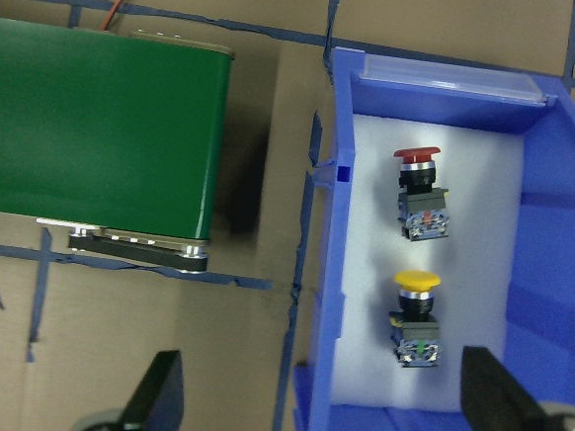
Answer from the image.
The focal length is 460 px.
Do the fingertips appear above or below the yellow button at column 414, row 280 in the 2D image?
In the 2D image, the fingertips are below the yellow button at column 414, row 280.
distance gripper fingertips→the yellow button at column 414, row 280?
It measures 25.0 centimetres.
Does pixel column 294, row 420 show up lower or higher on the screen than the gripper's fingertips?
Pixel column 294, row 420 is lower in the shot.
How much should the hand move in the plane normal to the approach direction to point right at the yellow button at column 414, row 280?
The sideways and vertical offset from the gripper's axis to the yellow button at column 414, row 280 is 9.7 centimetres to the right and 4.1 centimetres down.
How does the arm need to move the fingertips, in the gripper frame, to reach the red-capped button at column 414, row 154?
Looks like 9.5 centimetres to the right, 6.5 centimetres up and 23.4 centimetres forward.
